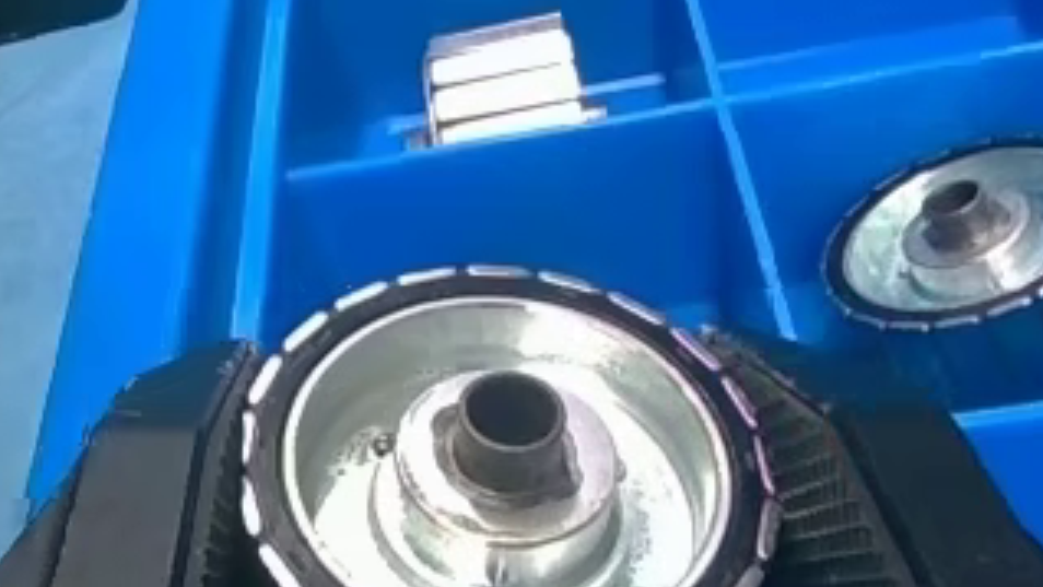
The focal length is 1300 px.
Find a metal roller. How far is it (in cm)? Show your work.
Pixel: (516, 516)
Endpoints: (254, 555), (769, 555)
Apparent size = 769 − 254 = 515 px
Physical size ≈ 3.1 cm
Depth = focal length × physical size / apparent size = 1300 × 3.1 / 515 = 7.8 cm
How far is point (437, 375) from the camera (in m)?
0.091
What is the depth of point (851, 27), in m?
0.202
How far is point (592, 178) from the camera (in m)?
0.165
